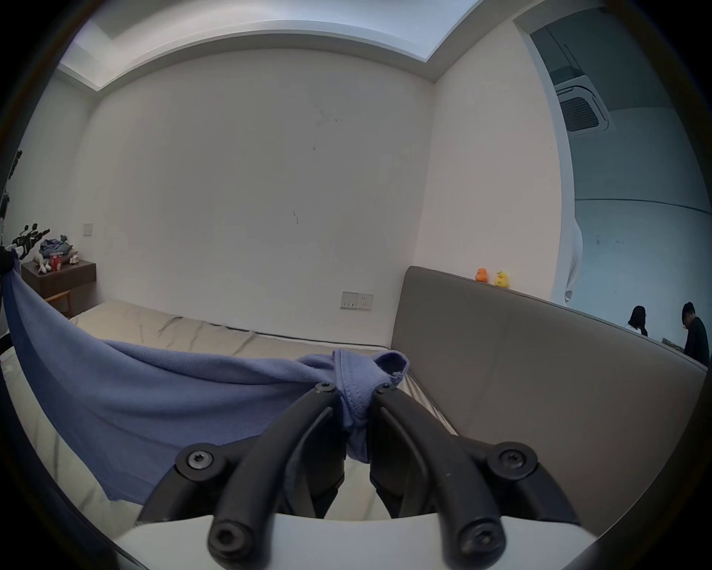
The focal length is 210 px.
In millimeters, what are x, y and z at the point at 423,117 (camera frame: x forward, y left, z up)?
(1019, -428, 1073)

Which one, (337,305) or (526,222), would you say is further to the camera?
(337,305)

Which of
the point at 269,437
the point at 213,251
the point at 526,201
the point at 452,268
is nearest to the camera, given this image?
the point at 269,437

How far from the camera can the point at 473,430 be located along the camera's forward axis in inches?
18.60

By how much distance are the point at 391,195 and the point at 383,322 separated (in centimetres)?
72.9

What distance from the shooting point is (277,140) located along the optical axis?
0.92 meters

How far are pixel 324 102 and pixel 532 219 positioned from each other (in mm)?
1206

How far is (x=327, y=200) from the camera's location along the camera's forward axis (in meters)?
1.04

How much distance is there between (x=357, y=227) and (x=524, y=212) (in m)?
0.80

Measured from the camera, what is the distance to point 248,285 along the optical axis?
1.04 metres

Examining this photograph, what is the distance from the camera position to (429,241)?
3.442 feet

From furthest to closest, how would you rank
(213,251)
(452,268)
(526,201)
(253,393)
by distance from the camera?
(213,251) → (452,268) → (526,201) → (253,393)

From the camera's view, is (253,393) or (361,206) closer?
(253,393)

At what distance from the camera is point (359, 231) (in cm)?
110.0

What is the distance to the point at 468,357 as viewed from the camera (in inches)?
22.96

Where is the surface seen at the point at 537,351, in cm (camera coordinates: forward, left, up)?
(35.3, -41.9, -15.4)

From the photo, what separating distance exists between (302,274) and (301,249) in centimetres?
13.5

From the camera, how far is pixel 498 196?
0.59 meters

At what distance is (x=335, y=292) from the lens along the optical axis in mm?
1137

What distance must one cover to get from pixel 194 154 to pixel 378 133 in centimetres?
108.9

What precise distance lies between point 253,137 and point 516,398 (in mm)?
1546

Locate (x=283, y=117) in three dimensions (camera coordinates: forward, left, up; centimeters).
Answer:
(89.2, 40.8, 94.1)

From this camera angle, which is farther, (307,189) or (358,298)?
(358,298)
